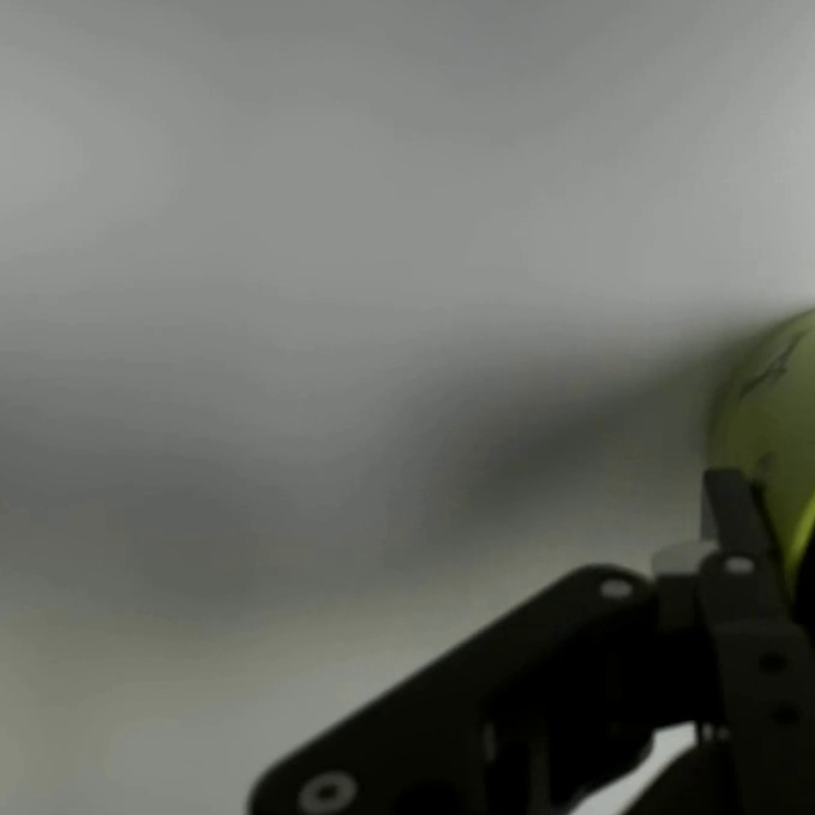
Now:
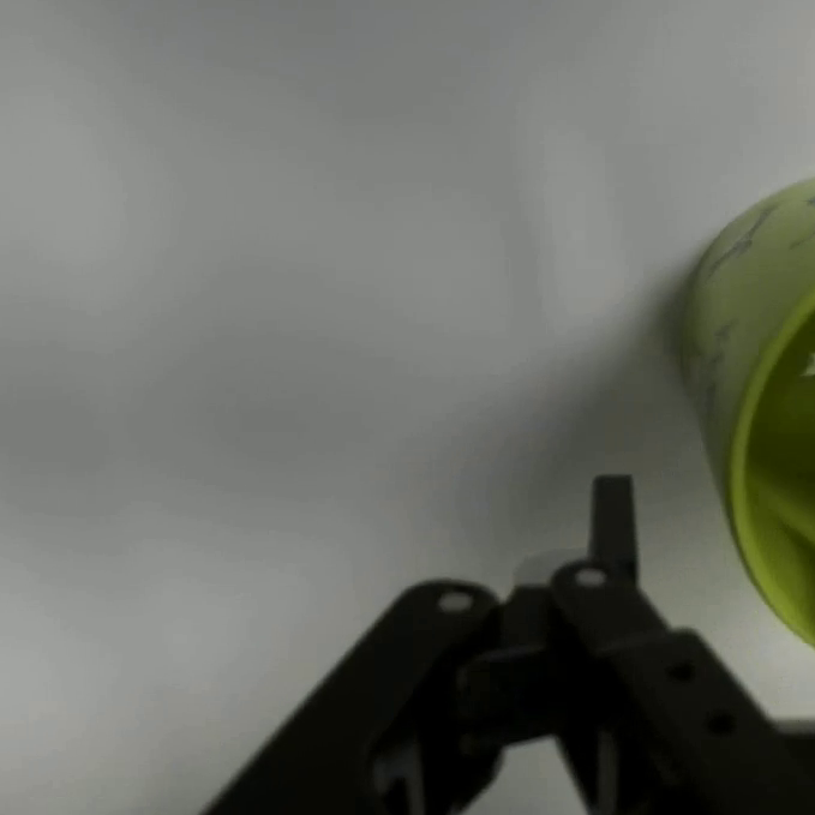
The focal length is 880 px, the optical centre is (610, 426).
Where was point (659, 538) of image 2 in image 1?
out of view
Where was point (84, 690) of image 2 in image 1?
out of view
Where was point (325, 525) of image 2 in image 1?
out of view
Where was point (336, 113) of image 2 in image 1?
out of view
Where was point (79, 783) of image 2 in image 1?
out of view
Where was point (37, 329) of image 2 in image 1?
out of view
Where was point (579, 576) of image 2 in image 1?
on the gripper
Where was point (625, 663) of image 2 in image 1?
on the gripper
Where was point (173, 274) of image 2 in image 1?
out of view
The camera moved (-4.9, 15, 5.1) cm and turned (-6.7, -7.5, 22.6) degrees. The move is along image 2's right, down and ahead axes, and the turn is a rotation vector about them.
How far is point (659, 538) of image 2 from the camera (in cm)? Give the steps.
In image 1: out of view, so can't triangulate
Estimated depth ≈ 25.6 cm
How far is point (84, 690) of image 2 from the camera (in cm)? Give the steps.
In image 1: out of view, so can't triangulate
Estimated depth ≈ 27.2 cm
